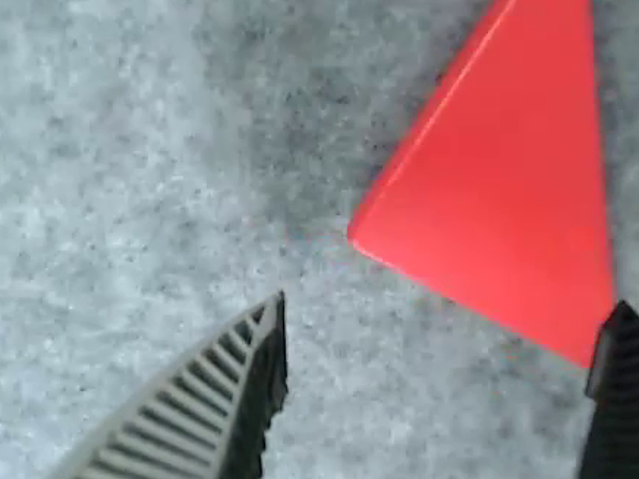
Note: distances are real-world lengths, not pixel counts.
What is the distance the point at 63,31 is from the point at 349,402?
0.11m

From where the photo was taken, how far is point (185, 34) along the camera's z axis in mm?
132

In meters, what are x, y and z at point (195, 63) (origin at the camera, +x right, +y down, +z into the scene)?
(-0.025, -0.035, 0.135)

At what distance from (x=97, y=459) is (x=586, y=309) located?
0.354 ft

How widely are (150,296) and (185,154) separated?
38 millimetres

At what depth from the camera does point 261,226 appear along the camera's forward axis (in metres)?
0.15

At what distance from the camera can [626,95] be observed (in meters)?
0.14

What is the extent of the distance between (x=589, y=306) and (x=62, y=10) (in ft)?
0.42

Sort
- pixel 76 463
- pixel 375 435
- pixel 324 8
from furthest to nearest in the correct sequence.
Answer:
pixel 375 435, pixel 324 8, pixel 76 463

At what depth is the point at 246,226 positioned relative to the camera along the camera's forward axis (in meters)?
0.15

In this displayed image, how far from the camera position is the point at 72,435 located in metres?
0.18

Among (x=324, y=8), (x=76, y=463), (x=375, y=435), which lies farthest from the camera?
(x=375, y=435)

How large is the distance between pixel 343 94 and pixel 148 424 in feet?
0.25

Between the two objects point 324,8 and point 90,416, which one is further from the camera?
point 90,416

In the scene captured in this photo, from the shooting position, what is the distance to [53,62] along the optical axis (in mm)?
138

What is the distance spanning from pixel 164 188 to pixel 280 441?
7.4cm

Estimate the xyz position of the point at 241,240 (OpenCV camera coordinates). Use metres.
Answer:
(-0.018, 0.000, 0.154)

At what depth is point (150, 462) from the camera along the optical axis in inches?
3.51

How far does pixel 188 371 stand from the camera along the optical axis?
4.15 inches

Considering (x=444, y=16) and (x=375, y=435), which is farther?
(x=375, y=435)

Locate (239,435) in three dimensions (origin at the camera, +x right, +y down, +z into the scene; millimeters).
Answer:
(-11, 28, 98)

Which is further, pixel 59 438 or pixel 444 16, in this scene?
pixel 59 438

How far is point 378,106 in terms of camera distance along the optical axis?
13.8 cm
